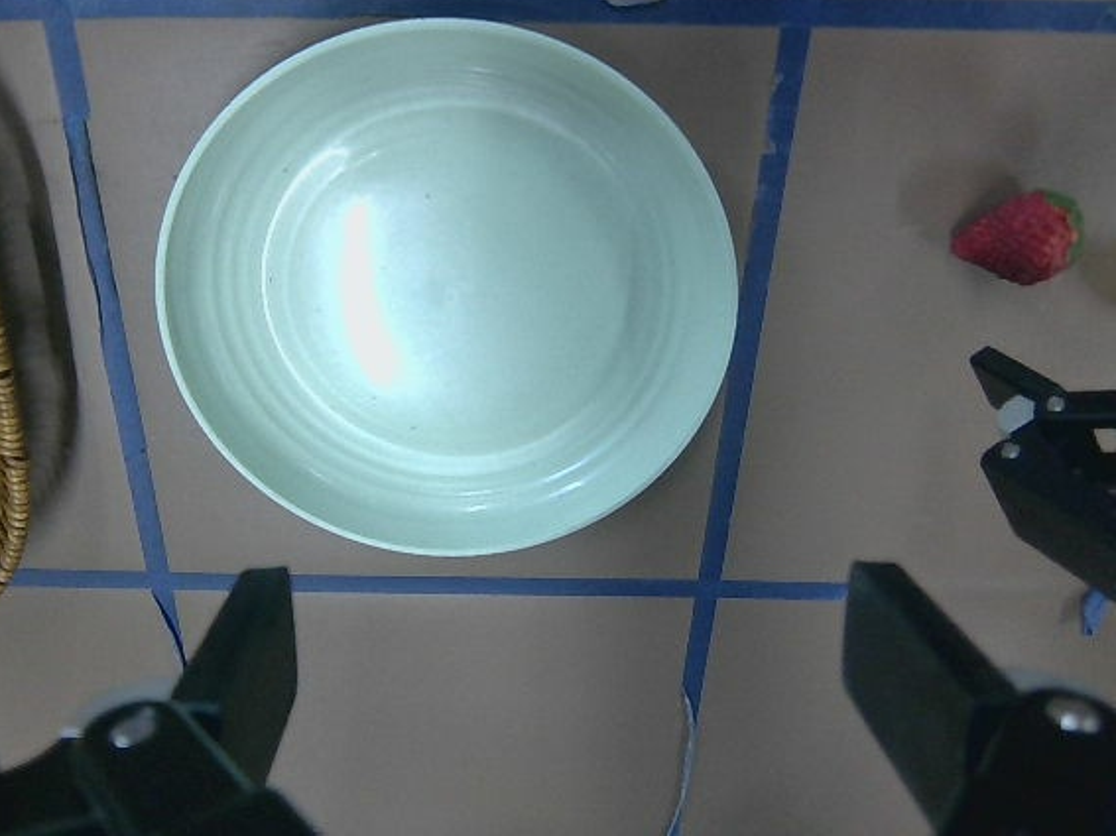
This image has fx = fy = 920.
1. how wide the plate located at (443, 274) is? Roughly is fine. Tell me briefly.
The plate located at (443, 274) is approximately 193 millimeters in width.
2. Give an estimate of the distance between the plate located at (443, 274) and the strawberry located at (1026, 240). Roughly is fine. Use a full sentence.
Going straight from the plate located at (443, 274) to the strawberry located at (1026, 240) covers 192 millimeters.
